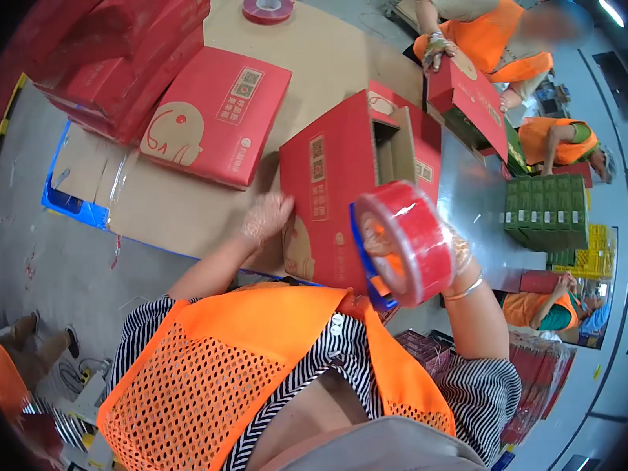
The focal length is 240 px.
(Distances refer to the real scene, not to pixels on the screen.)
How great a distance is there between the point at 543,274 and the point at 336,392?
1800 mm

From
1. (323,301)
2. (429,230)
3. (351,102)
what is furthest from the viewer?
(351,102)

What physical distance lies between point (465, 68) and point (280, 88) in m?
0.56

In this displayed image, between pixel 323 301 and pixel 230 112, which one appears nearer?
pixel 323 301

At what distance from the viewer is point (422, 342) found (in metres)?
1.48

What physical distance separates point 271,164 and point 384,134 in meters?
0.30

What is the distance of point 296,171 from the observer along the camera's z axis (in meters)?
0.50

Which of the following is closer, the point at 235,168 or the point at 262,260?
the point at 235,168

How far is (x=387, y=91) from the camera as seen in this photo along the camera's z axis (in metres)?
0.61

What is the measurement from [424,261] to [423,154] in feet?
1.97

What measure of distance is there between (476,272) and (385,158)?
26.4cm

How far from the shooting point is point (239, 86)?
45.4 centimetres

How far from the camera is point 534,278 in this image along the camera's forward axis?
1094 millimetres

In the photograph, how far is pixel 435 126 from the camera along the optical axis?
63.0cm

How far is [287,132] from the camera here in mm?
598

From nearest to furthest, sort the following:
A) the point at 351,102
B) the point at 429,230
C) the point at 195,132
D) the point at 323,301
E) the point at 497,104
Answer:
the point at 429,230 < the point at 323,301 < the point at 351,102 < the point at 195,132 < the point at 497,104

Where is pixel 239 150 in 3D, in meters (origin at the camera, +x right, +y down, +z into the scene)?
(-0.156, -0.176, 0.461)

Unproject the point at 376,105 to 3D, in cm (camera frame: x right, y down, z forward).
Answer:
(17.2, -36.4, 58.4)

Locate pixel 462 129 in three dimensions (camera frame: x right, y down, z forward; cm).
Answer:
(45.4, -32.5, 58.1)

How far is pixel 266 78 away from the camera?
0.47 metres

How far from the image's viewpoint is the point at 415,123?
62.9cm

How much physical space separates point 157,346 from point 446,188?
3.170ft

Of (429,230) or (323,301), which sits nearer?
(429,230)
